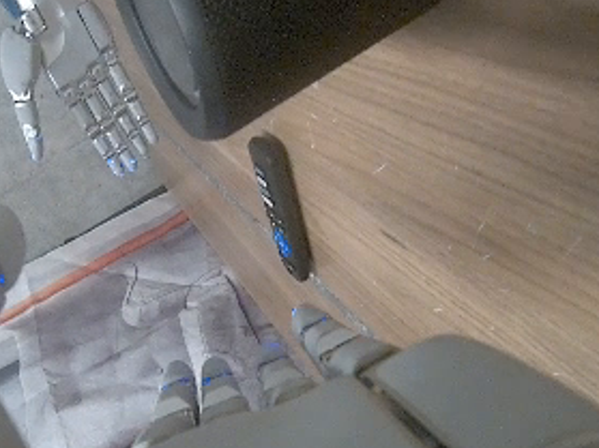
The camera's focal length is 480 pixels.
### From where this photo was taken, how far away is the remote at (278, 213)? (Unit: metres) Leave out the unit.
0.421

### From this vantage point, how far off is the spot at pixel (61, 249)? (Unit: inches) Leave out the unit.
40.2

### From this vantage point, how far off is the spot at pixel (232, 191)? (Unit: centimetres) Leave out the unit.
60.5

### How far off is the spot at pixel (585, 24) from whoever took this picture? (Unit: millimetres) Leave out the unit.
164

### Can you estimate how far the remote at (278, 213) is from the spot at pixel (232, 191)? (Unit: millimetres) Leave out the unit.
197

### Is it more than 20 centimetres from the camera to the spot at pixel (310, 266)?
Yes

